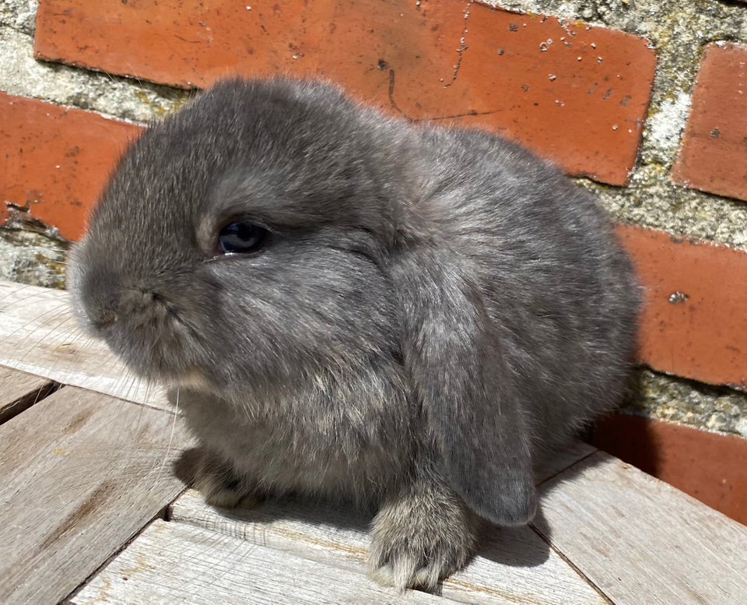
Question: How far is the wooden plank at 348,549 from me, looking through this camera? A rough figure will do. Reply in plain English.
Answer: Around 34 cm.

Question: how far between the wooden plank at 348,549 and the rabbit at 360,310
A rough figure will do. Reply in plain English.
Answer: Around 8 cm.

